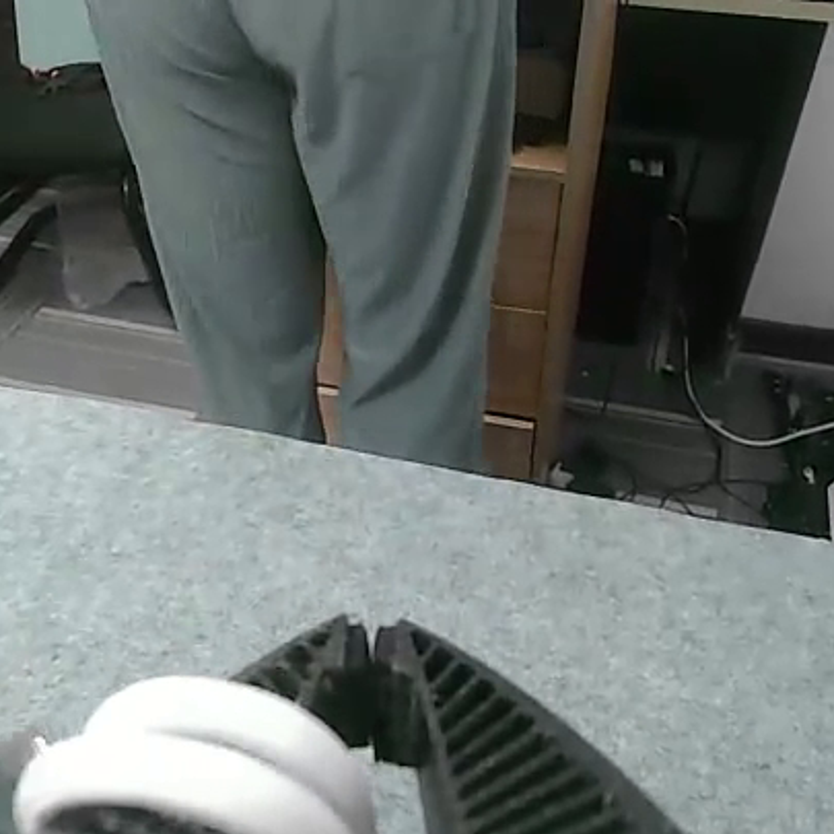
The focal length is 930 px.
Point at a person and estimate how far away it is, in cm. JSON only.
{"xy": [316, 206], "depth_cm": 84.2}
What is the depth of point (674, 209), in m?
1.457
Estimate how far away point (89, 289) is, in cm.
183.0
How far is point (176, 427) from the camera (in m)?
0.592
